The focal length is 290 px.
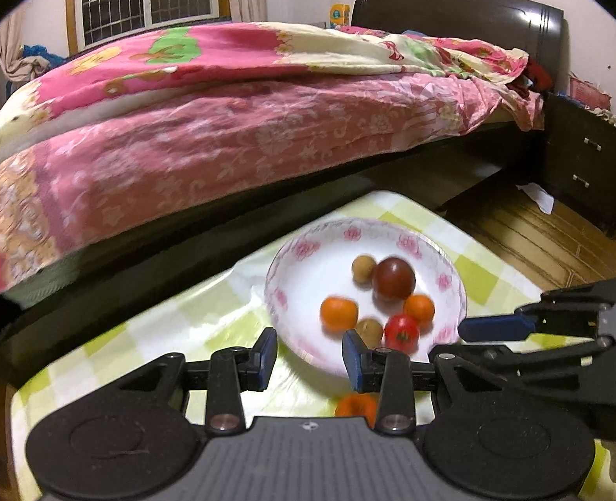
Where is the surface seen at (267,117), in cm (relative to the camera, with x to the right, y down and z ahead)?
(-4.2, -13.8, 27.8)

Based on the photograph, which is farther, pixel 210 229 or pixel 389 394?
pixel 210 229

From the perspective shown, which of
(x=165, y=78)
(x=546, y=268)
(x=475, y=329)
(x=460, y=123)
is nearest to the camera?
(x=475, y=329)

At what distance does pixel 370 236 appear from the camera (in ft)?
1.03

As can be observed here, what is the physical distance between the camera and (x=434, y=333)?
229mm

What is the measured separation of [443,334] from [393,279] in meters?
0.07

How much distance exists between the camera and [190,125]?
0.792 feet

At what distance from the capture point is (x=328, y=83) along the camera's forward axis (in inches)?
12.82

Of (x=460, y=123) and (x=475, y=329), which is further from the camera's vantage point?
(x=460, y=123)

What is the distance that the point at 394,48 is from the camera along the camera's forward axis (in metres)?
0.43

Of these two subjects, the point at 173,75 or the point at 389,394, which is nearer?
the point at 389,394

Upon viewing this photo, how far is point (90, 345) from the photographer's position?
217 millimetres

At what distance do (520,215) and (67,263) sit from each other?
4.071ft

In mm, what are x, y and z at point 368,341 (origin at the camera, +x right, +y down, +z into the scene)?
(48, 72, 220)

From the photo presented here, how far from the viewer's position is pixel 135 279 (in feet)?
0.81

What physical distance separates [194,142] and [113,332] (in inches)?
7.84

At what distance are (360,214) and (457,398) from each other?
315mm

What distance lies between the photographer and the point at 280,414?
19.4 cm

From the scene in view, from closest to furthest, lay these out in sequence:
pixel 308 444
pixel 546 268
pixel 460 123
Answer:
1. pixel 308 444
2. pixel 460 123
3. pixel 546 268

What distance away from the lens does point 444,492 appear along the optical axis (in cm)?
3.4

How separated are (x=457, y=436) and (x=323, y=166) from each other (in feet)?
1.07

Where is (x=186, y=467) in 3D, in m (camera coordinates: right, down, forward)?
(-0.024, 0.042, 0.041)

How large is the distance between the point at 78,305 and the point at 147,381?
22.2cm
